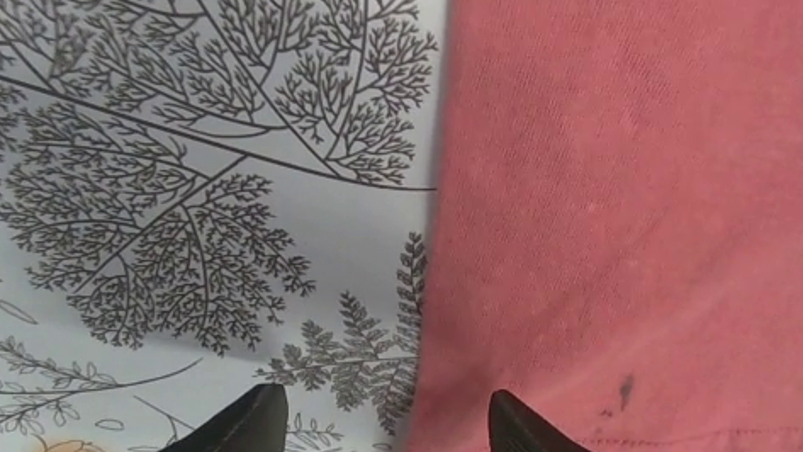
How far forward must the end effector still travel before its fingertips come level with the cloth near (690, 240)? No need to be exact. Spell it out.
Two centimetres.
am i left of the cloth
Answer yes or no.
Yes.
